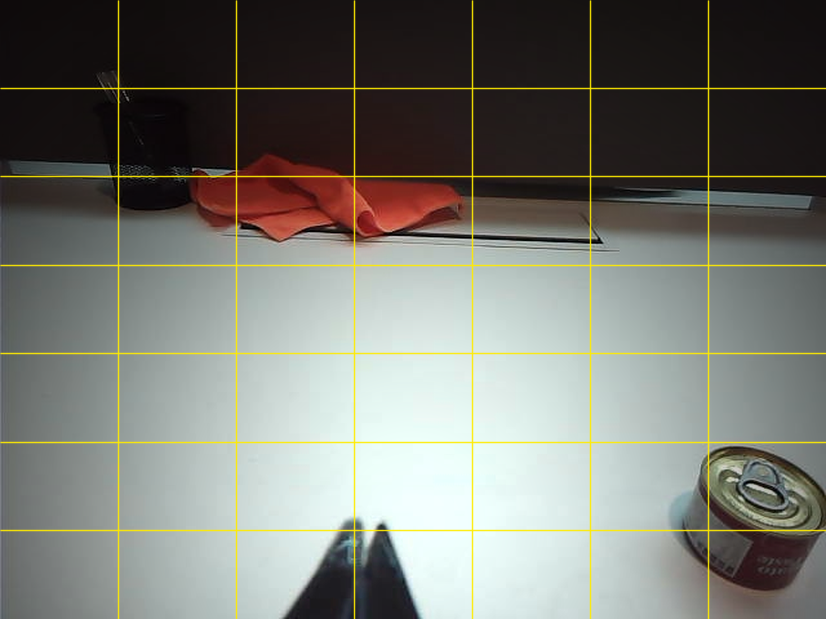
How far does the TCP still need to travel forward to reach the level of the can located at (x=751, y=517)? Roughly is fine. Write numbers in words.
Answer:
Eleven centimetres.
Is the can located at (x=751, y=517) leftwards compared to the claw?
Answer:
Nope.
